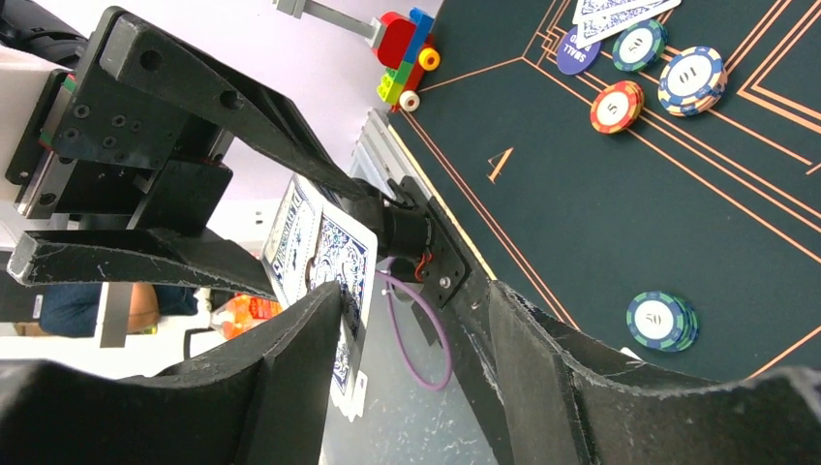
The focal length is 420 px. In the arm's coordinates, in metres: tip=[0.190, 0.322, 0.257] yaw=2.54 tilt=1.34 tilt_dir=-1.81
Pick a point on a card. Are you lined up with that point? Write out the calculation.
Card: pixel (596, 28)
Spot straight below the gripper: (412, 312)
Gap right in the image ≈ -0.026 m (as if seen from straight overhead; perspective puts the point's pixel right of the landing spot)
Gap up in the image ≈ 0.273 m
Image right, in the arm's axes = (cos(yaw), sin(yaw)) = (cos(2.54), sin(2.54)) = (-0.824, 0.566)
Image up, in the arm's axes = (-sin(yaw), cos(yaw)) = (-0.566, -0.824)
Move = gap right × image right + gap up × image up = -0.026 × (-0.824, 0.566) + 0.273 × (-0.566, -0.824) = (-0.133, -0.240) m
Target = tip + move = (0.190, 0.322) + (-0.133, -0.240) = (0.057, 0.082) m
Distance to move = √((-0.133)² + (-0.240)²) = 0.274 m
Lined up (within 0.02 m)? 0.274 ≥ 0.02, so no
